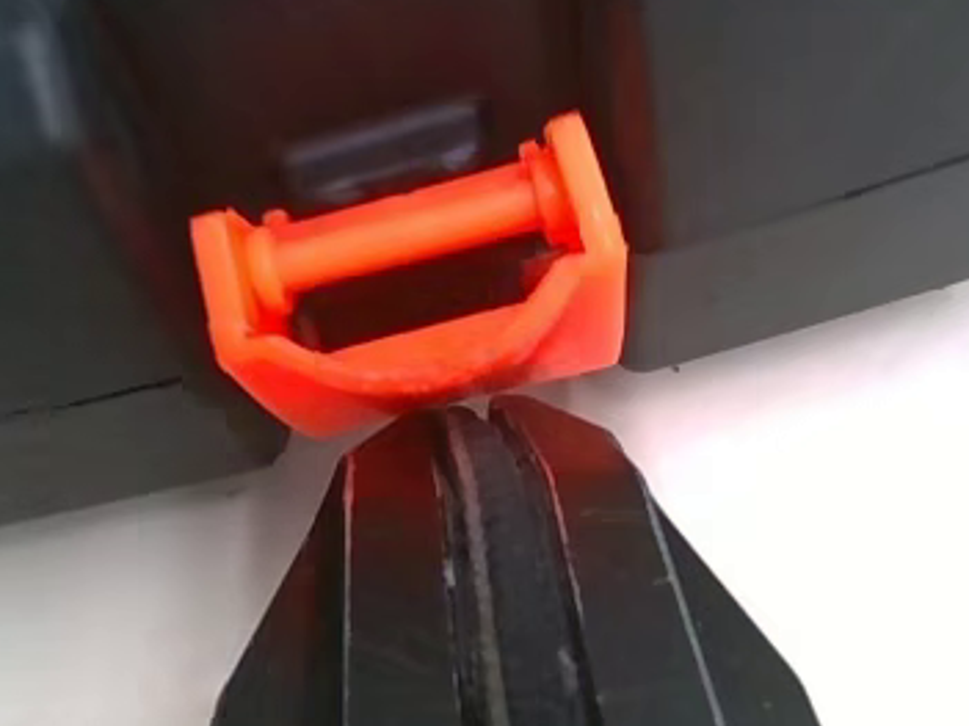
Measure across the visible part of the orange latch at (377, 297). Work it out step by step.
Physical span ≈ 2.7 cm
Edge pixels: (213, 343), (620, 231)
Span in pixels = √((620 - 213)² + (343 - 231)²) = 422 px
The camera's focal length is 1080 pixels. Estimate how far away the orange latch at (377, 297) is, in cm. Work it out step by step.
Distance = focal length × physical span / span in pixels = 1080 × 2.7 / 422 = 6.9 cm
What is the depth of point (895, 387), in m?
0.107
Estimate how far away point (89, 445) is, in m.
0.090
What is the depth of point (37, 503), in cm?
10.1
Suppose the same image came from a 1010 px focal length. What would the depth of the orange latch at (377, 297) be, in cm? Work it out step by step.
Distance = focal length × physical span / span in pixels = 1010 × 2.7 / 422 = 6.5 cm
